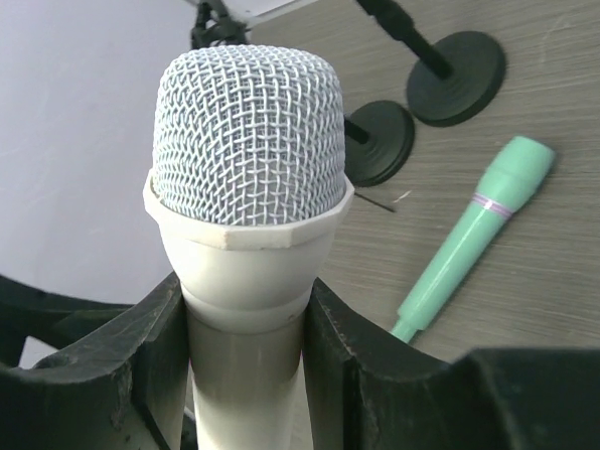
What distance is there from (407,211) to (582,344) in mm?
208

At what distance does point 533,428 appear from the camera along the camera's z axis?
0.106 ft

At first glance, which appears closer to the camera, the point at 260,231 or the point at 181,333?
the point at 260,231

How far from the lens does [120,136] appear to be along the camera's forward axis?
0.774m

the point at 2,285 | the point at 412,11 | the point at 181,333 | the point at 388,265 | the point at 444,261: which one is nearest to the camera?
the point at 181,333

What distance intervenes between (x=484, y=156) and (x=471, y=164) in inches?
0.57

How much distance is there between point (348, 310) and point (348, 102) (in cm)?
55.1

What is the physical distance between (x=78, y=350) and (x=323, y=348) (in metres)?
0.050

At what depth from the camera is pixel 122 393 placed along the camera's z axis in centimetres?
6.5

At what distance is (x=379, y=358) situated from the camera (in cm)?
7.7

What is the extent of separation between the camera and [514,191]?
398 millimetres

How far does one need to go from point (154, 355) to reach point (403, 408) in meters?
0.053

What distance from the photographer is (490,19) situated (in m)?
0.501

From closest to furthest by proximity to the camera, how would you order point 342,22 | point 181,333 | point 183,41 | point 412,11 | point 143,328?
point 143,328
point 181,333
point 412,11
point 342,22
point 183,41

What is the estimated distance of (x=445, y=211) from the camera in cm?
47.8

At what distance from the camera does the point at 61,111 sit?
0.698 meters

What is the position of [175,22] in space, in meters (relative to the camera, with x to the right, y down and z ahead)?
(-0.242, -0.393, 0.824)

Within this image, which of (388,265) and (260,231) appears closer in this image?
(260,231)

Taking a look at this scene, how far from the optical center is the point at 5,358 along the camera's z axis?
0.233m

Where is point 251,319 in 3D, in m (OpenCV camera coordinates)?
(-0.012, 0.023, 0.106)

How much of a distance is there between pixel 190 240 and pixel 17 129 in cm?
72.6

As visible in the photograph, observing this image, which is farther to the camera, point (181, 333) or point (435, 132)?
point (435, 132)

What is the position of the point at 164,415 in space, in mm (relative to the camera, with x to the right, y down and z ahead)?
(-30, 42, 93)
